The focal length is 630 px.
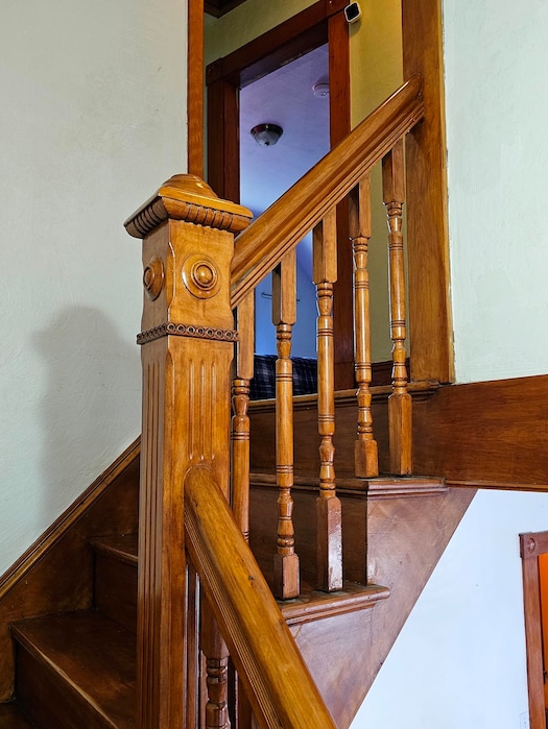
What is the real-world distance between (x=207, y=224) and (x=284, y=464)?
0.44m

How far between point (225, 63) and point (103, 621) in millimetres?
3009

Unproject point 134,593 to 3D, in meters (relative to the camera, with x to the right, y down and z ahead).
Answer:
(-0.33, 0.55, 1.48)

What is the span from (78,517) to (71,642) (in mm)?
396

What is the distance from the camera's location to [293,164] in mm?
5621

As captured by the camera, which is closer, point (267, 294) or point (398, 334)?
point (398, 334)

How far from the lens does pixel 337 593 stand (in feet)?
3.74

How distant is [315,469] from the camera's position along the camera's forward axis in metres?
1.60

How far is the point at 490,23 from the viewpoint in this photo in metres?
1.43

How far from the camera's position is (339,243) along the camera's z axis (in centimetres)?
310

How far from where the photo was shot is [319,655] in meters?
1.11

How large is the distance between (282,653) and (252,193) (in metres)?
6.03

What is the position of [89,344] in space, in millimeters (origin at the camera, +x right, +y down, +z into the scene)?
(-551, -58, 1872)

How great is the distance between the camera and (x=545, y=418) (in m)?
1.23

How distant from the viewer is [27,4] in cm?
187

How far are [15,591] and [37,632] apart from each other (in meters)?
0.15

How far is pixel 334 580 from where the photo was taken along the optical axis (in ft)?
3.80

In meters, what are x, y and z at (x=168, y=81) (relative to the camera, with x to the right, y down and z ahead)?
(-0.36, -0.97, 2.18)

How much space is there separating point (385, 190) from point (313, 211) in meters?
0.32

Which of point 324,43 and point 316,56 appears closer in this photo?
point 324,43

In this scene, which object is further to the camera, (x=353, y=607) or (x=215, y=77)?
(x=215, y=77)

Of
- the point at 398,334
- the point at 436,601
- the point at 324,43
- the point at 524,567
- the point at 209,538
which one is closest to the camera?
the point at 209,538

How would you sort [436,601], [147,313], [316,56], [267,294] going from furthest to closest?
[267,294] → [316,56] → [436,601] → [147,313]
